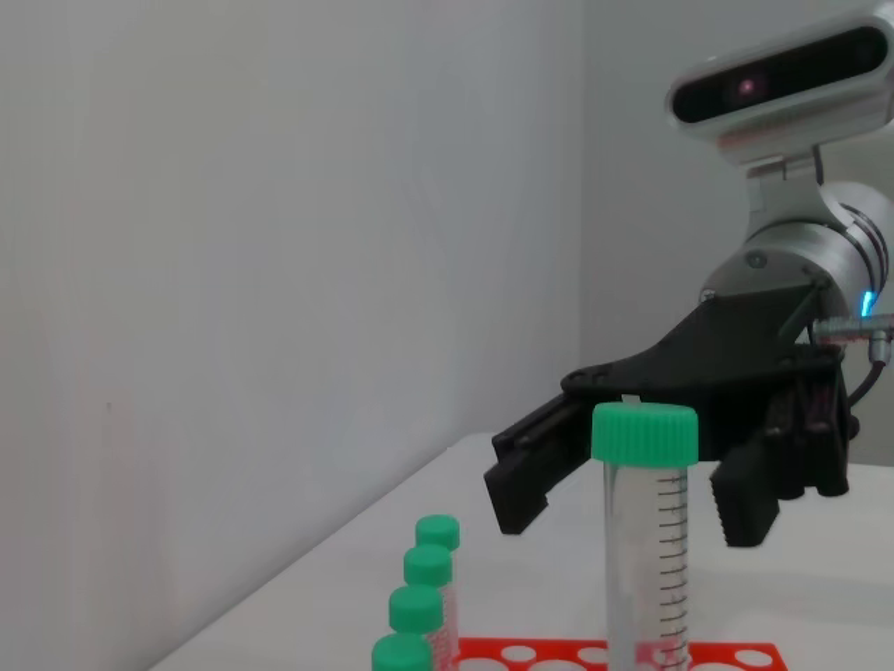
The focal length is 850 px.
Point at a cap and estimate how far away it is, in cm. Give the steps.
Pixel: (414, 604)
Edges: (389, 609), (442, 609)
Size in pixels = 442 - 389 = 53 px
True size: about 2.2 cm
Depth = focal length * true size / size in pixels = 850 * 2.2 / 53 = 35.3 cm
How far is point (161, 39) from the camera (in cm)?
48.5
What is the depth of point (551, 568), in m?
0.593
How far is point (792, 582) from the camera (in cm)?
56.3
